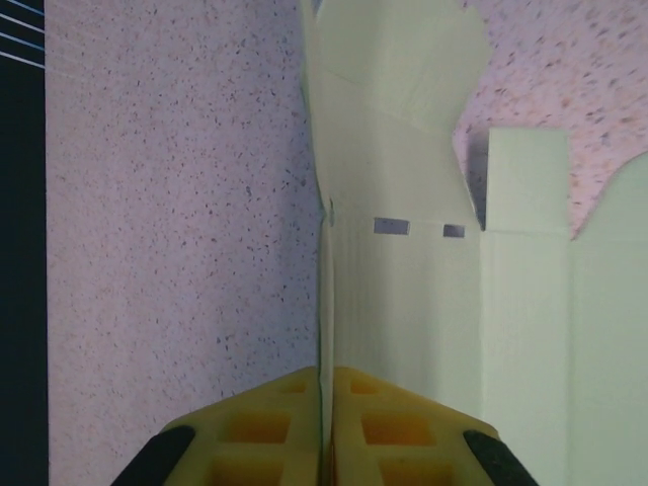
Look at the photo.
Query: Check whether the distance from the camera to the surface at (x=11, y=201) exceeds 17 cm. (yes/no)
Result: yes
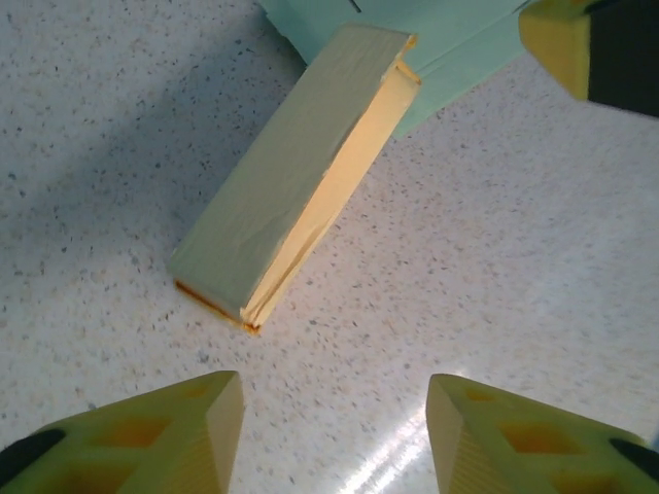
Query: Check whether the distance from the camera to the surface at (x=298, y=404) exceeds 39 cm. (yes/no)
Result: no
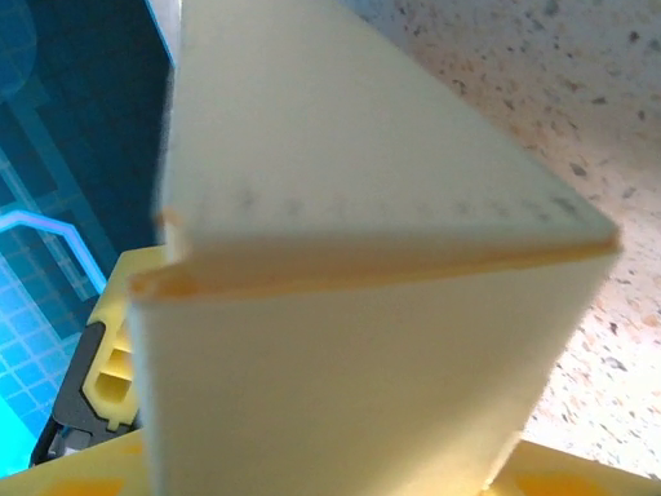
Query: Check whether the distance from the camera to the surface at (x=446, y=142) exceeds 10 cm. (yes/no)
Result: no
